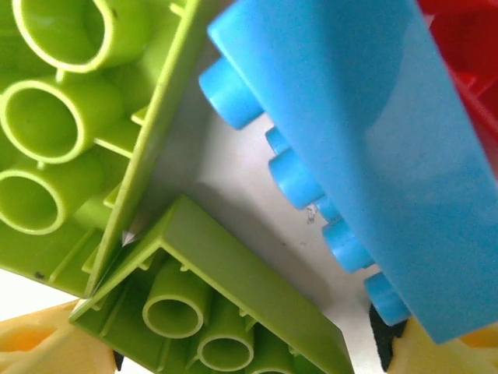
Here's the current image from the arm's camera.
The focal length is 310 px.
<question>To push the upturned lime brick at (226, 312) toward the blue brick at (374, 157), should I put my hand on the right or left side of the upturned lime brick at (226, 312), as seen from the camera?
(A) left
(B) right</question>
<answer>A</answer>
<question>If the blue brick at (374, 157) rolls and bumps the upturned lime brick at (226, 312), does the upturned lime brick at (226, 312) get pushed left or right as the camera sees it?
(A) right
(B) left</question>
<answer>B</answer>
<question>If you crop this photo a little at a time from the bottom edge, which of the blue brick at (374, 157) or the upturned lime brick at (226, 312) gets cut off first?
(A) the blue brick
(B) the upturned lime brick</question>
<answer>B</answer>
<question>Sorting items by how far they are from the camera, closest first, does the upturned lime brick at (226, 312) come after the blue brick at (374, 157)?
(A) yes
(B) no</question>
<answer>A</answer>
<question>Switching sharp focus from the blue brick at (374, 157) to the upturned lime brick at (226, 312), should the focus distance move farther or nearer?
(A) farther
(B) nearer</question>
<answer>A</answer>
